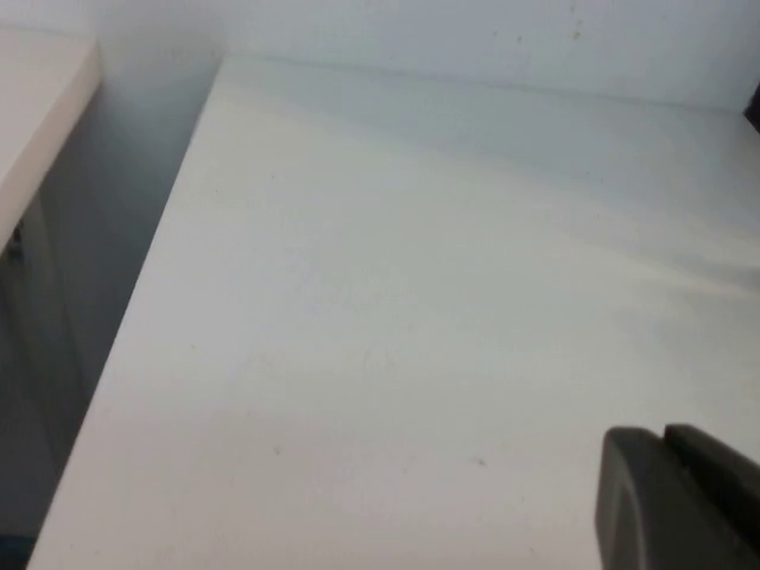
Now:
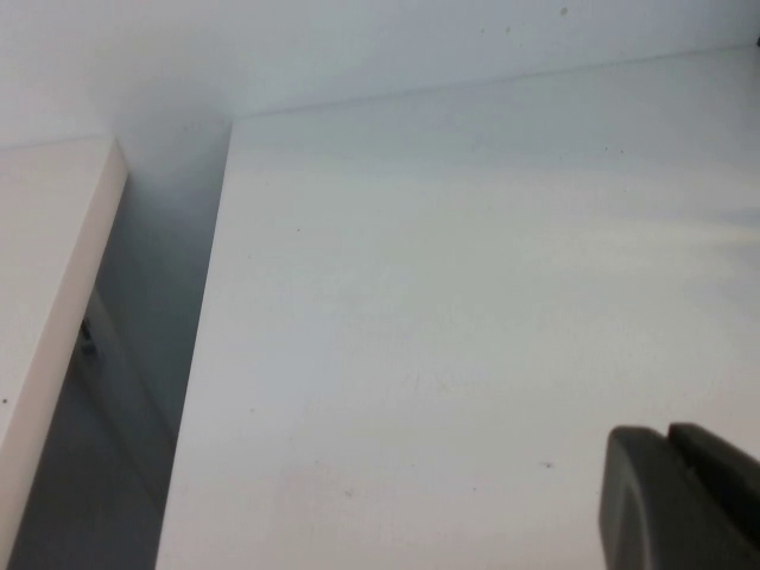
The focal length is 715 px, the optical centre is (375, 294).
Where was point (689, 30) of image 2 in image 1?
[687, 84]
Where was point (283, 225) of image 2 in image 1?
[257, 170]
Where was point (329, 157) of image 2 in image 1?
[317, 115]
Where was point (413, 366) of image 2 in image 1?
[365, 338]
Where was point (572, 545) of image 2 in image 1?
[490, 544]
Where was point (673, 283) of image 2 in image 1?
[629, 316]
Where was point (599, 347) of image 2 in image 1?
[548, 360]
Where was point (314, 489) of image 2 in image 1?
[240, 437]
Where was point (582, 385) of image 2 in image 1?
[526, 392]
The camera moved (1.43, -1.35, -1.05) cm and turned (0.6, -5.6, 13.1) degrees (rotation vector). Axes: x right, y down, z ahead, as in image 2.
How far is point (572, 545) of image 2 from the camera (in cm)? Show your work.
In image 1: (490, 544)
Lens distortion: small
With the camera's turn undone = (490, 544) rotated by (-0.6, 5.6, -13.1) degrees = (620, 517)
Parallax in x = 620 - 572 = 48 px
Pixels from centre = 620 - 375 = 245 px
Depth = (focal length × move right - pixels from centre × move ahead) / parallax = (715 × 1.43 - 245 × (-1.05)) / 48 = (1022.45 - (-257.25)) / 48 = 1279.7 / 48 = 26.7 cm
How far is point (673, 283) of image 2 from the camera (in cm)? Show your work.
In image 1: (629, 316)
Lens distortion: small
With the camera's turn undone = (629, 316) rotated by (-0.6, 5.6, -13.1) degrees = (709, 256)
Parallax in x = 709 - 673 = 36 px
Pixels from centre = 709 - 375 = 334 px
Depth = (focal length × move right - pixels from centre × move ahead) / parallax = (715 × 1.43 - 334 × (-1.05)) / 36 = (1022.45 - (-350.7)) / 36 = 1373.15 / 36 = 38.1 cm
